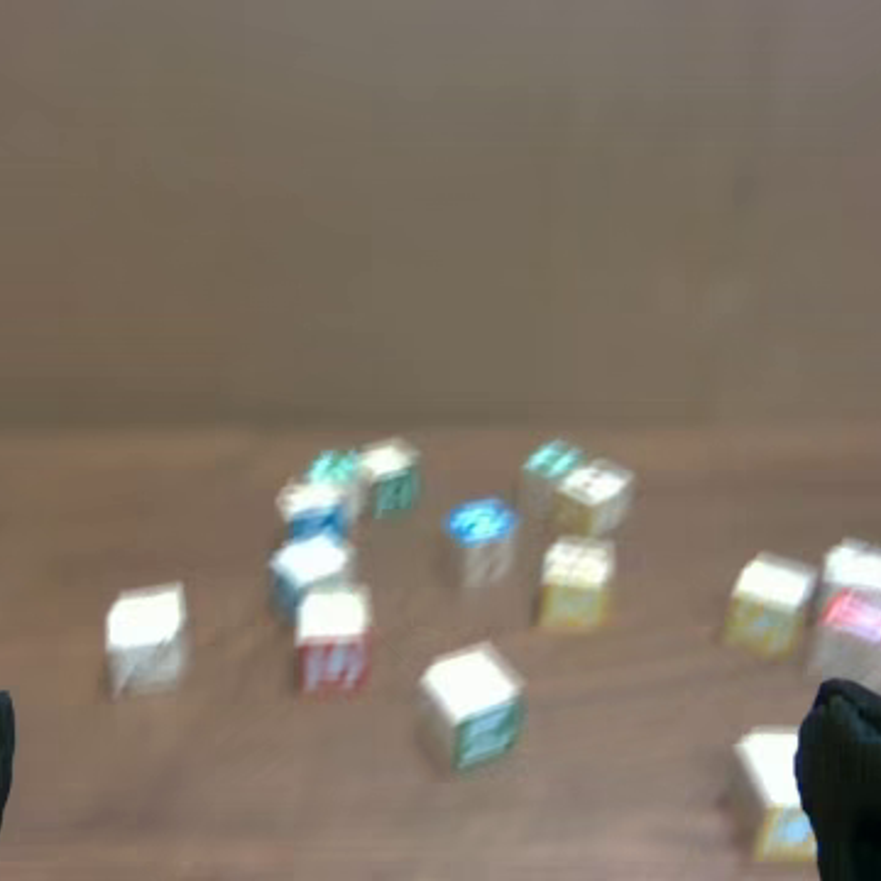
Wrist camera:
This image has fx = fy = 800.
Input: Rotating the image by a full turn, which half holds the white cube @ (145, 620), left or right?
Output: left
Input: Going straight to the blue-edged cube @ (483, 522) from the white cube @ (145, 620), does the wrist move toward the image's left or right side?
Output: right
